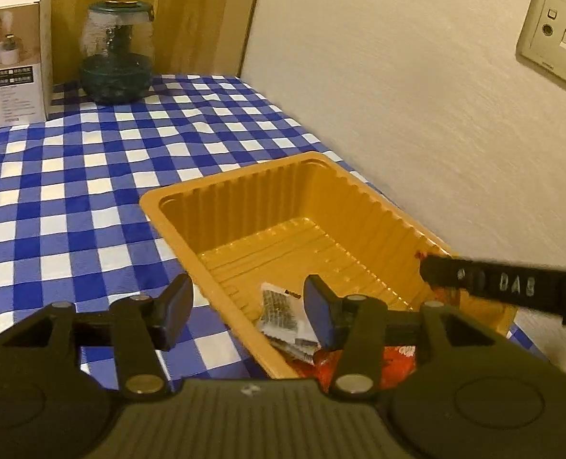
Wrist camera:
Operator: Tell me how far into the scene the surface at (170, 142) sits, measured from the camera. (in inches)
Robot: Approximately 17.4 in.
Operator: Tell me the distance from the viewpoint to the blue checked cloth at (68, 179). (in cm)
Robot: Approximately 34.0 cm.
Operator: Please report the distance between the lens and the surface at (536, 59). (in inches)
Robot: Approximately 10.2 in.
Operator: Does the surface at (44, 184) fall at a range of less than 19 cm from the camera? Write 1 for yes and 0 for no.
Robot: 0
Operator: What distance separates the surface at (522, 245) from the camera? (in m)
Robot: Approximately 0.326 m.
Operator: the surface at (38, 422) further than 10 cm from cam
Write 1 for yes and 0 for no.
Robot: 0
